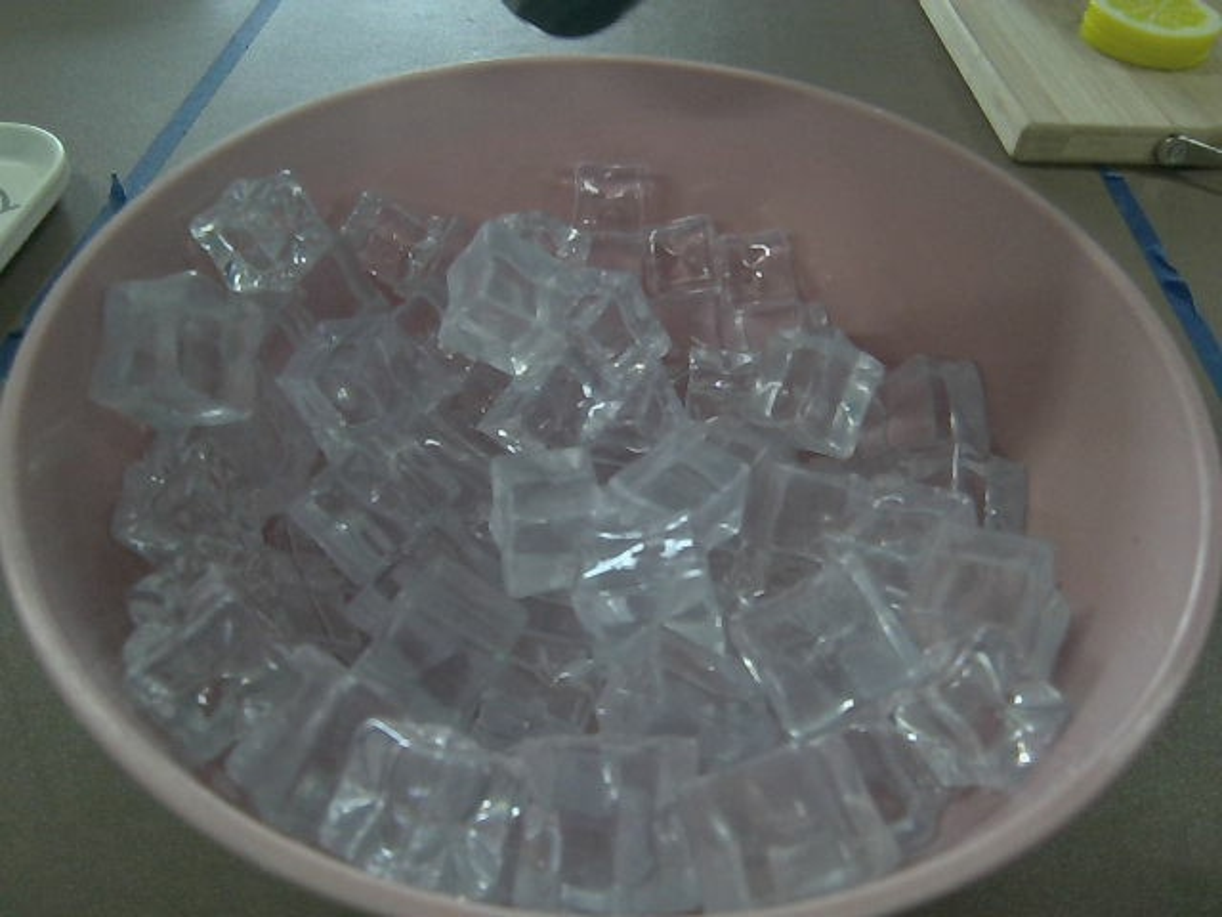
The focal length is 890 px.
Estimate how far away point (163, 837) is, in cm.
19.0
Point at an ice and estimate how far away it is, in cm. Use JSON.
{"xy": [180, 339], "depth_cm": 16.7}
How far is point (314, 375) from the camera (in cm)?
18.9
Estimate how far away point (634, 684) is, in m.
0.160
